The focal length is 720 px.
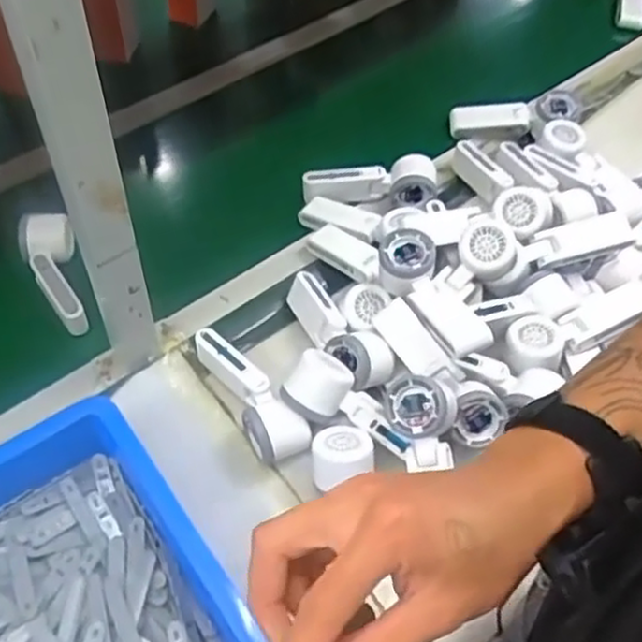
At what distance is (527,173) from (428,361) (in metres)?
0.334

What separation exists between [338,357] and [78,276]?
1.118ft

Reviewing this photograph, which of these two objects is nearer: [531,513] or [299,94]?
[531,513]

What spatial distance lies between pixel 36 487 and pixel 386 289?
1.315ft

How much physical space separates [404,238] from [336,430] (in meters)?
0.213

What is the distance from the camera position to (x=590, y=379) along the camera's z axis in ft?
1.326

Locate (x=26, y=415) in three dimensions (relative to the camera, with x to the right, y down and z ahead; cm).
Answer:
(-31.5, 10.2, 74.4)

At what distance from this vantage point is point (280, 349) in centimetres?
80.2

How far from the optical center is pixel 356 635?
32.6 cm

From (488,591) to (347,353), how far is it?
397 mm

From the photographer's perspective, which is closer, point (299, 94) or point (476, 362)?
point (476, 362)

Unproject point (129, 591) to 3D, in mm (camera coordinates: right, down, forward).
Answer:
(-163, 231, 600)

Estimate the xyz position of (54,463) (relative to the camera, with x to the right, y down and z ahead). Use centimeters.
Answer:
(-24.2, 13.0, 63.4)

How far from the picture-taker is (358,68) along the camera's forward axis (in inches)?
47.87

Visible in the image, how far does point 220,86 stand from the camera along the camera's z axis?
1049 millimetres

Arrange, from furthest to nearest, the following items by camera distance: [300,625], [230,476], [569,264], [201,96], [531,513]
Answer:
1. [201,96]
2. [569,264]
3. [230,476]
4. [531,513]
5. [300,625]

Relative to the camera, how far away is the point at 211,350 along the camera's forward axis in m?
0.741

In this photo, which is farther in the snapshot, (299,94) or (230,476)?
(299,94)

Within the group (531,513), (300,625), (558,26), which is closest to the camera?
(300,625)

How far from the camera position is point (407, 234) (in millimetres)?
754

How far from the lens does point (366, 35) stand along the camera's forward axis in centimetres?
120.9

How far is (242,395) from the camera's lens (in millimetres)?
742

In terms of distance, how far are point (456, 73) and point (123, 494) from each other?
1048mm
